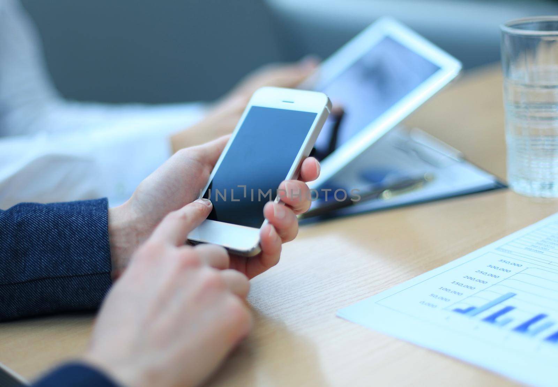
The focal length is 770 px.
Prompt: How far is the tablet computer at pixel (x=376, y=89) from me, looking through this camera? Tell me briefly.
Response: That's 809 mm.

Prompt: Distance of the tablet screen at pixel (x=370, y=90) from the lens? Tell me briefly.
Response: Looks like 817 mm.

